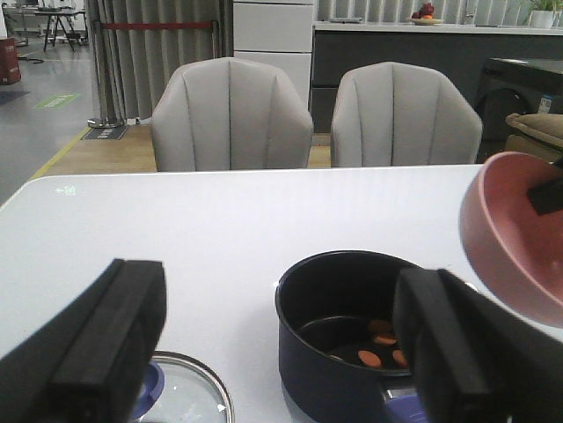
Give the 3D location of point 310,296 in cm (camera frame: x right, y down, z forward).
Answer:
(3.1, 11.5, 47.6)

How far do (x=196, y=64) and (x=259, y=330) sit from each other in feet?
3.364

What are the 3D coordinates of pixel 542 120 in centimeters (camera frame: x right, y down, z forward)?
(101.2, -27.8, 169.4)

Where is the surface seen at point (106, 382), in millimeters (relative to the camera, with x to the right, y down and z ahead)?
(-29, 32, 73)

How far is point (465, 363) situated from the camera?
7.8cm

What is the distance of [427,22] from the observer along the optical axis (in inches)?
128.57

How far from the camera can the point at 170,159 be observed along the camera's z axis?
1250 mm

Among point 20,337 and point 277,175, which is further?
point 277,175

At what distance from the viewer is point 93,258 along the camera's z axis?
604 mm

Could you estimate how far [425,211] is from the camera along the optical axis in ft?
2.530

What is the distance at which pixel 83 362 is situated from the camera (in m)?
0.075

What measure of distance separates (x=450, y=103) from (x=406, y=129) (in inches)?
5.86

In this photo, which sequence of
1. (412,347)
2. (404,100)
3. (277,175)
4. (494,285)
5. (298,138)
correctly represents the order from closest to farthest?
1. (412,347)
2. (494,285)
3. (277,175)
4. (298,138)
5. (404,100)

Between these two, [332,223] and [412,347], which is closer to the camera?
[412,347]

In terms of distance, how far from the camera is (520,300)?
27.2 cm

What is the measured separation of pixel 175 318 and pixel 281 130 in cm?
89.2

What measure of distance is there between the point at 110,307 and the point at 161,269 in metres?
0.018

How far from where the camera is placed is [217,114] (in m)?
1.335

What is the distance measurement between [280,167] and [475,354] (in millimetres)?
1266

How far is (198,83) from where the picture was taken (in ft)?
4.262

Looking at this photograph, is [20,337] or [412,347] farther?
[20,337]

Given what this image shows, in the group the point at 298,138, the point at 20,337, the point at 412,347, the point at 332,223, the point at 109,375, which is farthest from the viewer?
the point at 298,138

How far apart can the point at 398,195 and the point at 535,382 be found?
785 millimetres
